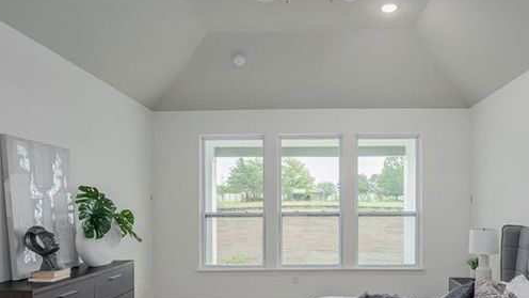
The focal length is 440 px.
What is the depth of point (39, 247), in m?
3.17
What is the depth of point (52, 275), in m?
3.07
